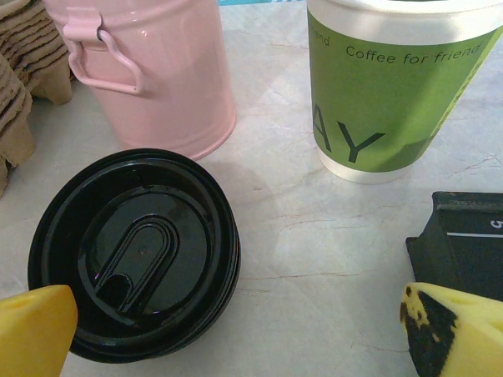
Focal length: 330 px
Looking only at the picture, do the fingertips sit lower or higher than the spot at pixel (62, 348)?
Higher
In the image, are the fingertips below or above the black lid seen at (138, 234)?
Below
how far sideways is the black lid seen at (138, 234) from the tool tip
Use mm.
Left by 47 mm
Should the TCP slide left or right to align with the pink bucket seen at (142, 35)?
Left
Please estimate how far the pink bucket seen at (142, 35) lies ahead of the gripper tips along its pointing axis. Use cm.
9.9 cm
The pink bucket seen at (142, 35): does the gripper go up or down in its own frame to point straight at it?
Up
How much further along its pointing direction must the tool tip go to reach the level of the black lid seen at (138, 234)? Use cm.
6.2 cm
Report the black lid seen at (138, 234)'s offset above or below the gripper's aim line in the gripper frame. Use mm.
Down by 22 mm
